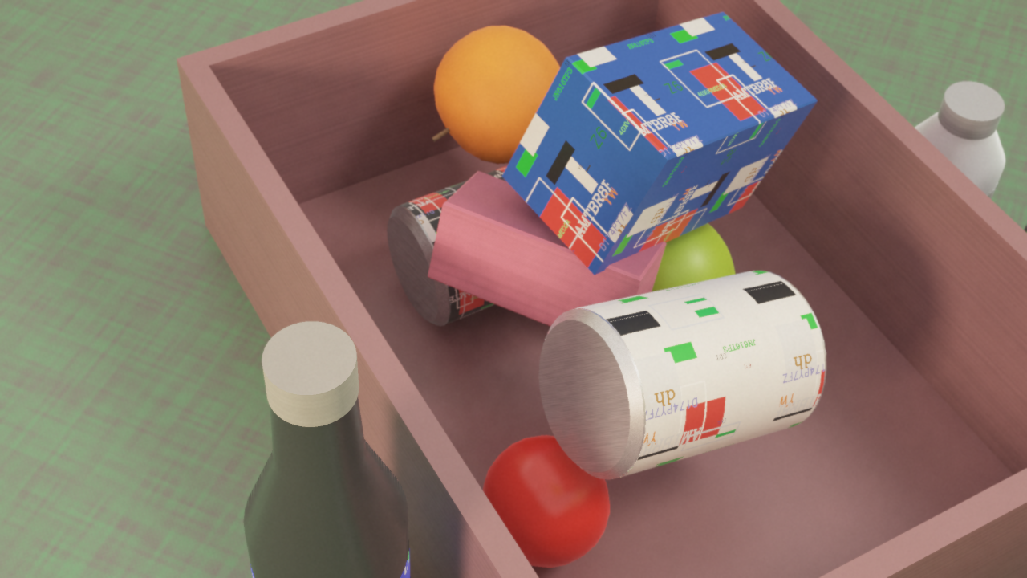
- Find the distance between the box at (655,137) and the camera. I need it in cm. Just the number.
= 60.8
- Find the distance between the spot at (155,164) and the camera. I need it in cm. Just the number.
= 84.3
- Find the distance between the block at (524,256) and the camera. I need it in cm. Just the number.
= 66.7
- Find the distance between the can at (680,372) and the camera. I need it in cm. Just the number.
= 59.8
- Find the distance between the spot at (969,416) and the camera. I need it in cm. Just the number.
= 73.5
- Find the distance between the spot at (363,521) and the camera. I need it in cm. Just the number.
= 50.7
